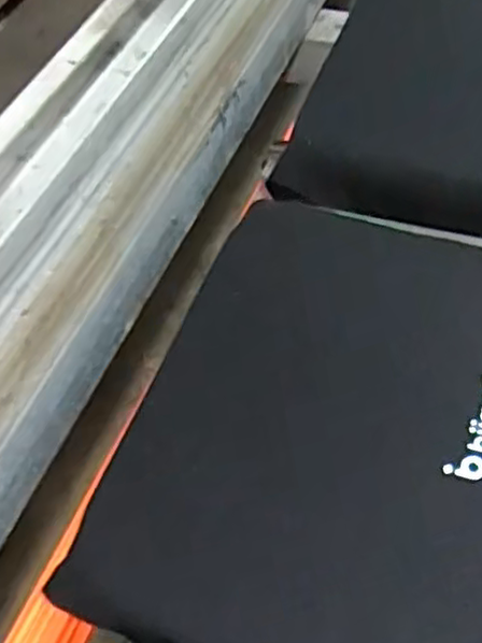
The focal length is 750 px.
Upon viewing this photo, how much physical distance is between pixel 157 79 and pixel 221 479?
0.781ft

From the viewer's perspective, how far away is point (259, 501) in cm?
25.7

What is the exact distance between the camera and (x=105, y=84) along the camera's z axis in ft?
1.242

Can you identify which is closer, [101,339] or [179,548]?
[179,548]

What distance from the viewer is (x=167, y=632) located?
0.245 meters

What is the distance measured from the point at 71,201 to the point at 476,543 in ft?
0.764

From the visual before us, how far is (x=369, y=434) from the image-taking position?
26.9cm

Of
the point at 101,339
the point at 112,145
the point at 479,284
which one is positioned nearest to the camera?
the point at 479,284

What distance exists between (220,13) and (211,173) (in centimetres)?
11.4

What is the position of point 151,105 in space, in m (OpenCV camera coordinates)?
(-0.047, -0.114, 0.404)

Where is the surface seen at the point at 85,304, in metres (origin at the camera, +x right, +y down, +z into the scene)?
(-0.069, -0.007, 0.337)

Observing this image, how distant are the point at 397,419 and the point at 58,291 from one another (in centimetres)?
16.3

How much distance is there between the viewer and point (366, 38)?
1.364 ft

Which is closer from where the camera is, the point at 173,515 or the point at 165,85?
the point at 173,515

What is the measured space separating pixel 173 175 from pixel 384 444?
0.189 meters

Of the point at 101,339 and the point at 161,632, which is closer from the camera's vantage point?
the point at 161,632

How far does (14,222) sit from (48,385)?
0.236 feet

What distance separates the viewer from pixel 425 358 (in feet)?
0.939

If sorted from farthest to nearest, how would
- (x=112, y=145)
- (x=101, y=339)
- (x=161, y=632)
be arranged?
1. (x=112, y=145)
2. (x=101, y=339)
3. (x=161, y=632)

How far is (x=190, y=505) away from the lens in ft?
0.852

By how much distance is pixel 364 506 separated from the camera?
0.833ft

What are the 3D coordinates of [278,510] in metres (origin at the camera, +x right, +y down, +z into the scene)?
(0.013, 0.065, 0.255)

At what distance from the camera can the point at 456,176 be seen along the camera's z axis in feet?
1.135
